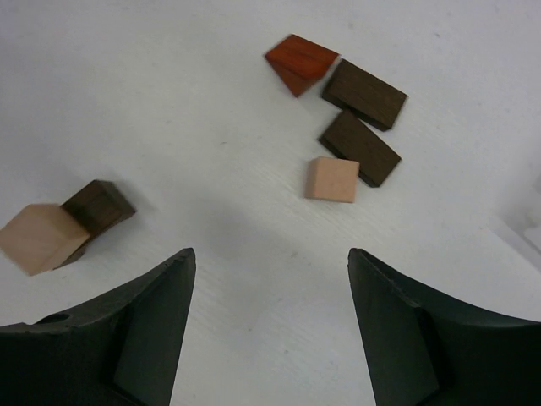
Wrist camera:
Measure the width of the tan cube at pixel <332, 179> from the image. 3.9 cm.
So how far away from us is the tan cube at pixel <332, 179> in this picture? 23.1 cm.
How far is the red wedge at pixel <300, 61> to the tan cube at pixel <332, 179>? 8.5 cm.
